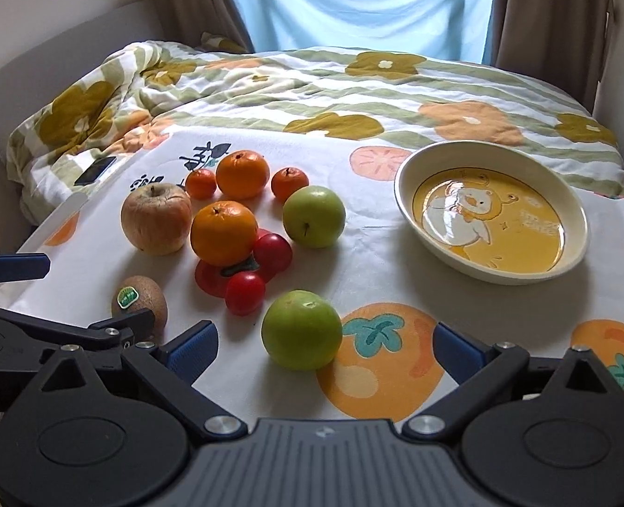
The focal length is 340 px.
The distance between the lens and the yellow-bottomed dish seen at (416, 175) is 34.2 cm.
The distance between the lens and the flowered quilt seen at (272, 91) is 103.1 cm.
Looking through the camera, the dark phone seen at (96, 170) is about 83.0 cm away.
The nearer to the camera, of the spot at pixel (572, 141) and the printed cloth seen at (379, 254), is the printed cloth seen at (379, 254).
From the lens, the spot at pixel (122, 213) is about 29.4 cm away.
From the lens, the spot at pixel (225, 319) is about 27.0 cm away.
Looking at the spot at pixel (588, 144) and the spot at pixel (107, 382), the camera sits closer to the spot at pixel (107, 382).
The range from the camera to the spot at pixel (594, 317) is 22.4 cm.
